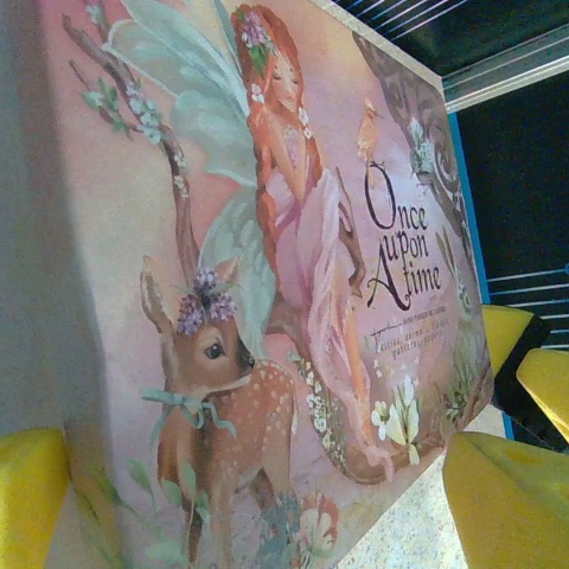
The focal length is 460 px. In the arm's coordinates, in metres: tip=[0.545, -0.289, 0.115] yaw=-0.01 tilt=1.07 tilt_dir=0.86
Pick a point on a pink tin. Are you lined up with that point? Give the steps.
Pink tin: pixel (108, 178)
Where the gripper would land if lowered straight down: (218, 450)
Error right in the image ~ -0.033 m
Error up in the image ~ 0.052 m
Image right, in the arm's axes = (cos(yaw), sin(yaw)) = (cos(-0.01), sin(-0.01)) = (1.000, -0.010)
Image up, in the arm's axes = (-sin(yaw), cos(yaw)) = (0.010, 1.000)
Move = error right * image right + error up * image up = -0.033 * (1.000, -0.010) + 0.052 * (0.010, 1.000) = (-0.032, 0.052) m
Goal = tip + move = (0.545, -0.289) + (-0.032, 0.052) = (0.513, -0.237) m
Distance to move = sqrt((-0.032)**2 + 0.052**2) = 0.061 m
Lined up (within 0.02 m)? 0.061 >= 0.02, so no
